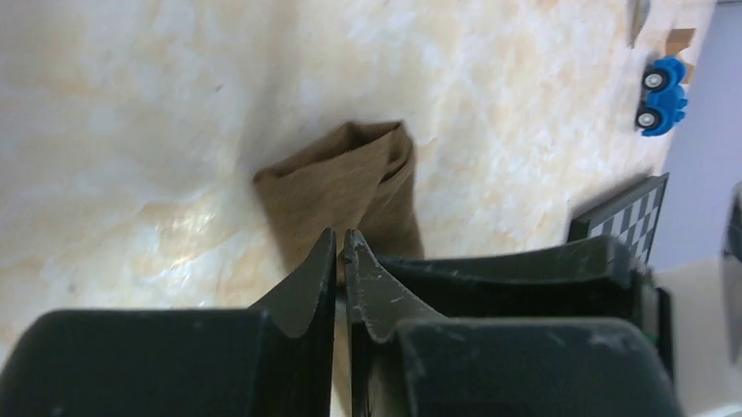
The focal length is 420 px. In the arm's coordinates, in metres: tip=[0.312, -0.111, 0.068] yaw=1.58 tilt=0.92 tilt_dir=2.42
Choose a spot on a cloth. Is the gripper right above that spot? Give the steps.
Cloth: at (341, 186)
Going straight down, the gripper lands at: (268, 210)
Offset right in the picture ≈ 0.026 m
Offset up in the picture ≈ 0.011 m
Picture right, in the arm's axes = (cos(yaw), sin(yaw)) = (cos(1.58), sin(1.58)) = (-0.009, 1.000)
Picture up, in the arm's axes = (-sin(yaw), cos(yaw)) = (-1.000, -0.009)
Move = offset right * picture right + offset up * picture up = 0.026 * (-0.009, 1.000) + 0.011 * (-1.000, -0.009) = (-0.011, 0.026) m
Target = tip + move = (0.312, -0.111) + (-0.011, 0.026) = (0.301, -0.085) m
Distance to move = sqrt((-0.011)^2 + 0.026^2) = 0.028 m
Lined up (within 0.02 m)? 0.028 >= 0.02, so no
